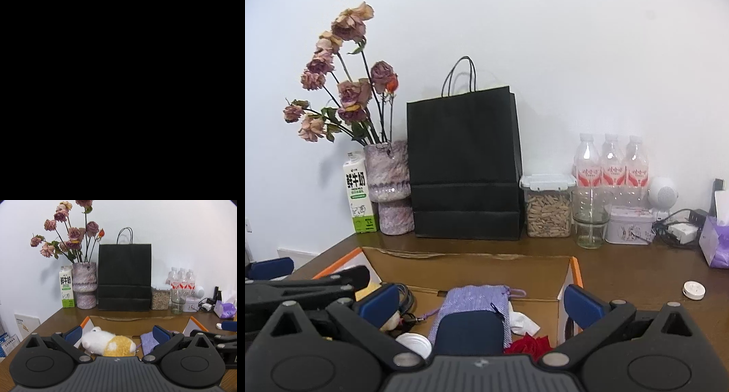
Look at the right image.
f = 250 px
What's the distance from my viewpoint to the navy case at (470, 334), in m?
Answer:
approx. 0.222 m
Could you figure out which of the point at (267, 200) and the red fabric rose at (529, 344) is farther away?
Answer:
the point at (267, 200)
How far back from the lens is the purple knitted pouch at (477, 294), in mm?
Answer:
approx. 309 mm
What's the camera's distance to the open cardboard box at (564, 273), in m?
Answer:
approx. 0.304 m
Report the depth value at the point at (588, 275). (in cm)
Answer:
approx. 37.4 cm
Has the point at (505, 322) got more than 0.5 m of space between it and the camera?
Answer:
no
